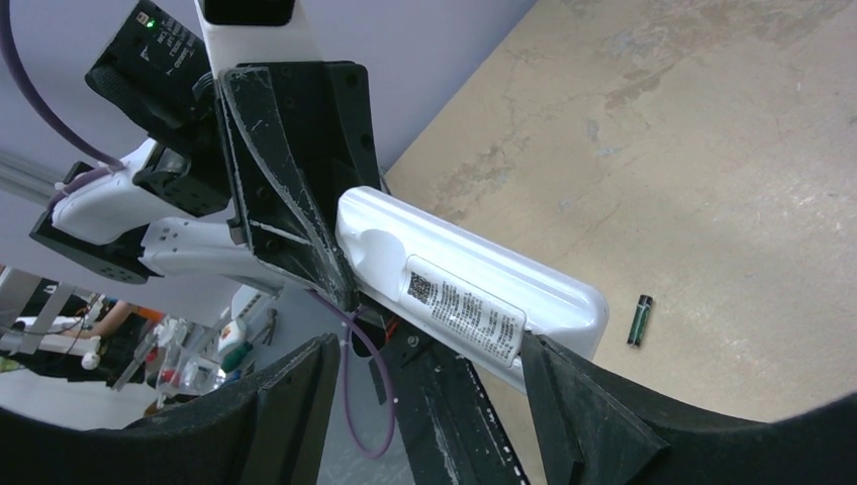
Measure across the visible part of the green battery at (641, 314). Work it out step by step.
Real span ≈ 4.2 cm
Opposite edges: (632, 344), (647, 295)
Apparent span = √((647 - 632)² + (344 - 295)²) = 51 px
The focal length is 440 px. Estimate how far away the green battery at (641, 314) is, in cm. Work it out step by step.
Depth = focal length × real span / apparent span = 440 × 4.2 / 51 = 36.2 cm
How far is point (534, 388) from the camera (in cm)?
11.5
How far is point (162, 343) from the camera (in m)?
1.321
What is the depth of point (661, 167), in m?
0.407
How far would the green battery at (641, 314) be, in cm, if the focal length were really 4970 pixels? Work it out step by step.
Depth = focal length × real span / apparent span = 4970 × 4.2 / 51 = 409.3 cm
